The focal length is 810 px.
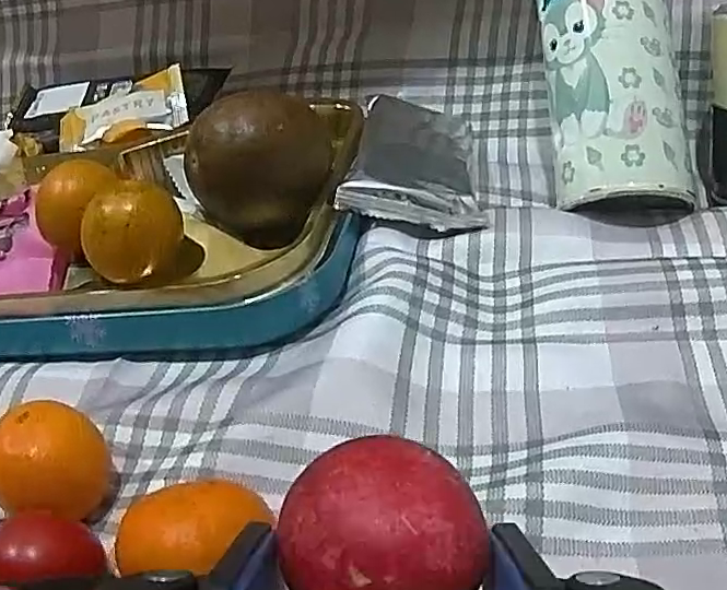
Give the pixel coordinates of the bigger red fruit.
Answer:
(384, 541)

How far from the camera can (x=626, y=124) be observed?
0.340 meters

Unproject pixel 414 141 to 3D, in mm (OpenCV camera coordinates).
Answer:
(25, -75, 395)

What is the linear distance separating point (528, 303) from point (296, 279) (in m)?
0.088

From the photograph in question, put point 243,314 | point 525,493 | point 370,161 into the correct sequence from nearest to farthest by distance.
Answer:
point 525,493 → point 243,314 → point 370,161

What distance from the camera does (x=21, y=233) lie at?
33.5 cm

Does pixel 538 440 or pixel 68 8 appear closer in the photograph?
pixel 538 440

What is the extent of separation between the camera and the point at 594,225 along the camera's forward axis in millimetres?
347

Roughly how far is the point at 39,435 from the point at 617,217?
25.2 cm

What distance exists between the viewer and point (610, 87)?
13.57 inches

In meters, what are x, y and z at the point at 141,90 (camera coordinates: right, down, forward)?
(-0.128, -0.119, 0.449)

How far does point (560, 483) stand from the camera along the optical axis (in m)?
0.225

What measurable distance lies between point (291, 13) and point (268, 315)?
0.245m

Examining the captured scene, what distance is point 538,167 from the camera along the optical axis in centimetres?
39.6

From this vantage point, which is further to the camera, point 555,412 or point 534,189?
point 534,189

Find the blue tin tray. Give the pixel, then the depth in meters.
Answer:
(61, 337), 0.309 meters

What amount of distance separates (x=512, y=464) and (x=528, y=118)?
0.247 m

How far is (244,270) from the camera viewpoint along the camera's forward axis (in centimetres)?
29.5

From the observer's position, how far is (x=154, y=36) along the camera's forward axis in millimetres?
482
